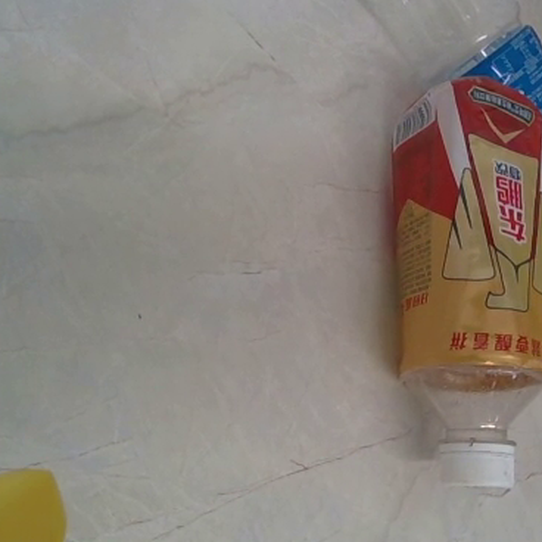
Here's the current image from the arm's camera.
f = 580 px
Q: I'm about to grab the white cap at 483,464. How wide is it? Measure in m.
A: 0.017 meters
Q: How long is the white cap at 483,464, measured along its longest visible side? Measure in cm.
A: 2.8 centimeters
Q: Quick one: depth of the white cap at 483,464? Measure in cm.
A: 22.5 centimeters
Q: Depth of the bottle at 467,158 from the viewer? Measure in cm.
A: 25.0 centimeters
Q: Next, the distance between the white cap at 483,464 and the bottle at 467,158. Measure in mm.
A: 127 millimeters
